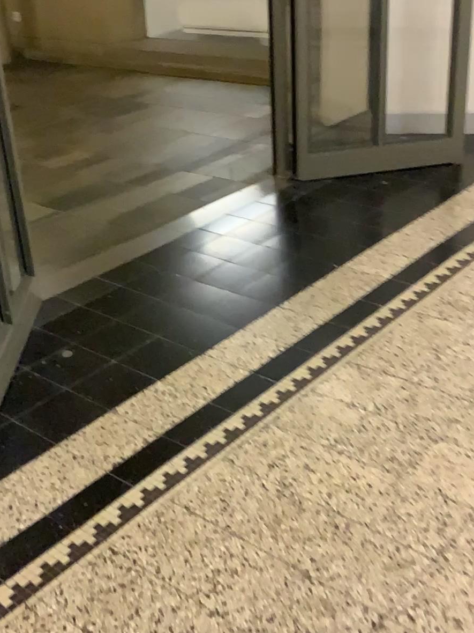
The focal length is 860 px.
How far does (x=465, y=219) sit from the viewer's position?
3611 millimetres

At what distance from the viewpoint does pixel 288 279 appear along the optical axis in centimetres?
318

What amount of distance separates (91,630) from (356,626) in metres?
0.53

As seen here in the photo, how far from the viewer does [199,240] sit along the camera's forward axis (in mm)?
3576

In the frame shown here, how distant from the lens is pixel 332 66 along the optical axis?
4.82 metres

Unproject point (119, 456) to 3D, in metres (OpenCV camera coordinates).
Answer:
(-0.31, 0.37, 2.28)

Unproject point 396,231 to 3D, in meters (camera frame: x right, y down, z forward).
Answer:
(0.66, -0.35, 3.54)

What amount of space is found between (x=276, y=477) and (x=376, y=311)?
944 mm

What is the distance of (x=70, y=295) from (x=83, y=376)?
58cm

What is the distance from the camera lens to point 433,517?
2006mm

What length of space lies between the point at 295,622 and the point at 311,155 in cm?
295

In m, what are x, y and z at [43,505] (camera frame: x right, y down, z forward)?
(-0.48, 0.46, 2.11)

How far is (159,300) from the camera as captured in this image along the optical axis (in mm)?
3081

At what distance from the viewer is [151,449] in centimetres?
230

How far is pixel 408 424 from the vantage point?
234cm

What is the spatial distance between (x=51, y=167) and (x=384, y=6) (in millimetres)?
1957

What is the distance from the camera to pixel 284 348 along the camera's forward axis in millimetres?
2732
